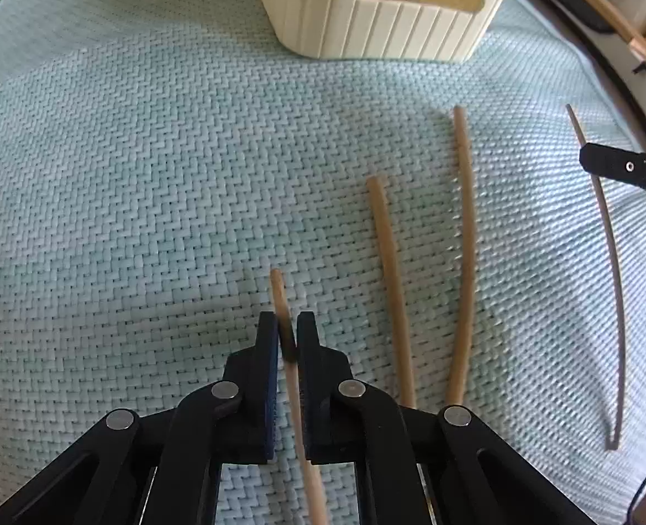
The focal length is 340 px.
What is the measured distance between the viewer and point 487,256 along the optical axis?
156 millimetres

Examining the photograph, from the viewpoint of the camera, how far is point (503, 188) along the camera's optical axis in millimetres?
173

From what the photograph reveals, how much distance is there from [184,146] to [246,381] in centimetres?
11.9

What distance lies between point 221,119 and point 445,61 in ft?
0.54

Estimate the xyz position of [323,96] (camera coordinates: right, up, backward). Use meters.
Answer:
(0.002, 0.091, -0.173)

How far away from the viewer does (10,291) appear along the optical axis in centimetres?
11.1

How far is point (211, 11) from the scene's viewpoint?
187 millimetres

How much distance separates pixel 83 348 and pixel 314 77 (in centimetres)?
18.5

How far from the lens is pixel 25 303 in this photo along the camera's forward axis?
11.2 centimetres

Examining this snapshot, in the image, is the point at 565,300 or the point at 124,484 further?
the point at 565,300

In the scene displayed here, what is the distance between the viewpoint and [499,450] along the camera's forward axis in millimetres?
62

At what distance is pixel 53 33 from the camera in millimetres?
163

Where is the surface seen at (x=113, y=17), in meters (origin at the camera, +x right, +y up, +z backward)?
(-0.157, 0.188, -0.174)

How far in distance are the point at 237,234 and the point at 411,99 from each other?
5.17 inches

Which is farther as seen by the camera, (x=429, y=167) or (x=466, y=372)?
(x=429, y=167)

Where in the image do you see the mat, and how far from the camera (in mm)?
(93,179), 136 mm

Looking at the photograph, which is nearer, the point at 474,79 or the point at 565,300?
the point at 565,300

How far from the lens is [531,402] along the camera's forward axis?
0.447ft
